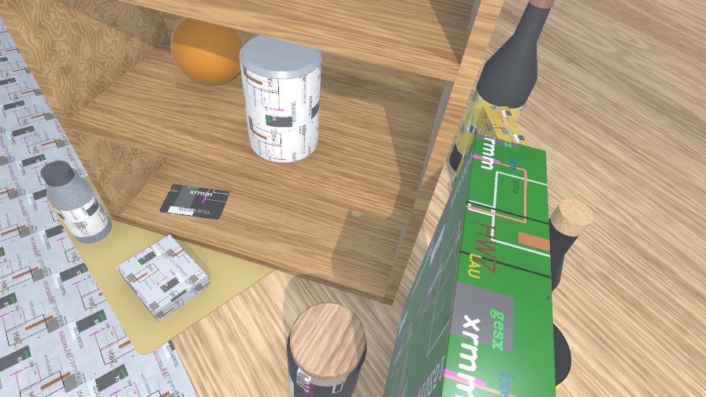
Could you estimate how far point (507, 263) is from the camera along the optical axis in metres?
0.240

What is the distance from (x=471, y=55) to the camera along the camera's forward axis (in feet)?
0.895

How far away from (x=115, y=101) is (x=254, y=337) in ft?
1.047

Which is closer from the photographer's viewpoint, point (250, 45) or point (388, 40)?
point (388, 40)

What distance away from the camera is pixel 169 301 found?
488 millimetres

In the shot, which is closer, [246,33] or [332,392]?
[332,392]

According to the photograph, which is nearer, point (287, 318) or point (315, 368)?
point (315, 368)

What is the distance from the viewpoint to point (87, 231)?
0.540 m

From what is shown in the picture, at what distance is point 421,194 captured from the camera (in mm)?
378

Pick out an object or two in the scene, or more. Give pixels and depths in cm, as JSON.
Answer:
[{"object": "bottle", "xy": [76, 202], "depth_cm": 50.3}, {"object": "box", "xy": [164, 277], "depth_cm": 50.6}, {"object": "jar", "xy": [325, 351], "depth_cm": 38.1}, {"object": "card", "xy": [195, 202], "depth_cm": 60.4}]

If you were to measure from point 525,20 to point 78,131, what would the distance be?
1.802ft

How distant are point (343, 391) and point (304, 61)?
1.032 ft

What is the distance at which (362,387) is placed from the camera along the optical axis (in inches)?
18.67

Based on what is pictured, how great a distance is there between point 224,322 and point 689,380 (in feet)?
1.900

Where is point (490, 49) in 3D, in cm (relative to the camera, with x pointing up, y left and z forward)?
(36.3, -33.4, 101.2)

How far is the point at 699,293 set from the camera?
1.981 feet

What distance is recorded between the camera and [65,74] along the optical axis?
430mm

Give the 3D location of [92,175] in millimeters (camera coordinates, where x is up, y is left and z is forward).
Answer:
(29, 322, 514)
